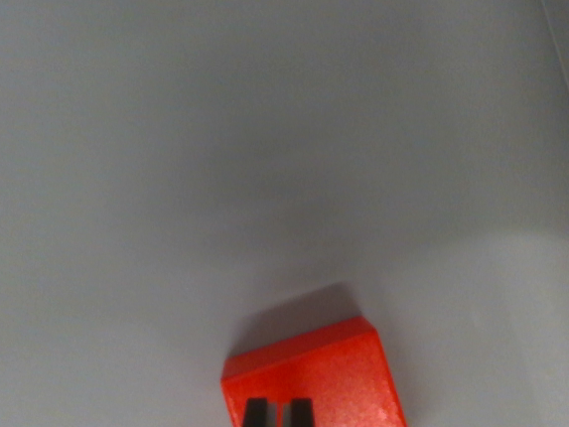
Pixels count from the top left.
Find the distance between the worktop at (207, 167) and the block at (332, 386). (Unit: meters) 0.071m
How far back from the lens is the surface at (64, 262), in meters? 0.175m
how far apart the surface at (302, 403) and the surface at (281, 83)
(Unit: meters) 0.089m
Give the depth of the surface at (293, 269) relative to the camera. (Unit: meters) 0.179m
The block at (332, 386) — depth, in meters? 0.162m
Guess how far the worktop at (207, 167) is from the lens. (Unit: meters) 0.177m
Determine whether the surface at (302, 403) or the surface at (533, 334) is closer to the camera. the surface at (302, 403)
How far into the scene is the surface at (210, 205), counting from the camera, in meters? 0.177m
